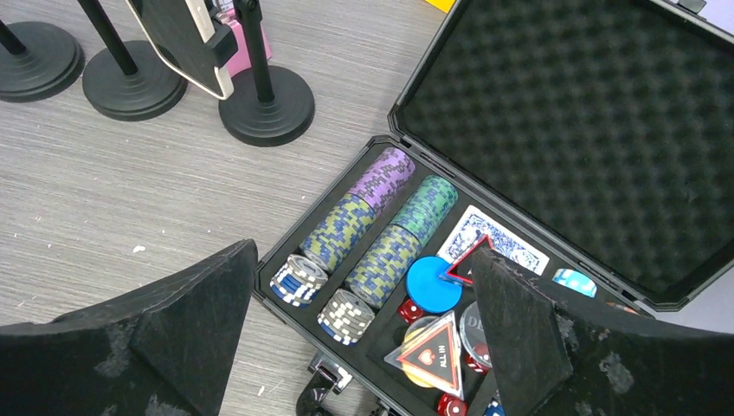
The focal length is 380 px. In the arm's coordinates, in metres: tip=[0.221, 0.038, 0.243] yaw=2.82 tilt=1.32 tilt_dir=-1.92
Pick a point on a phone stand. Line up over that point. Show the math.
Phone stand: at (133, 87)
Where the gripper would land: (343, 319)
Gap right in the picture ≈ -0.247 m
Gap up in the picture ≈ 0.257 m
Picture right, in the arm's axes = (cos(yaw), sin(yaw)) = (cos(2.82), sin(2.82)) = (-0.949, 0.316)
Picture up, in the arm's axes = (-sin(yaw), cos(yaw)) = (-0.316, -0.949)
Move = gap right * picture right + gap up * picture up = -0.247 * (-0.949, 0.316) + 0.257 * (-0.316, -0.949) = (0.153, -0.322) m
Goal = tip + move = (0.221, 0.038) + (0.153, -0.322) = (0.374, -0.284) m
Length of the move = sqrt(0.153^2 + (-0.322)^2) = 0.357 m
Already lined up (within 0.02 m)? 0.357 >= 0.02, so no
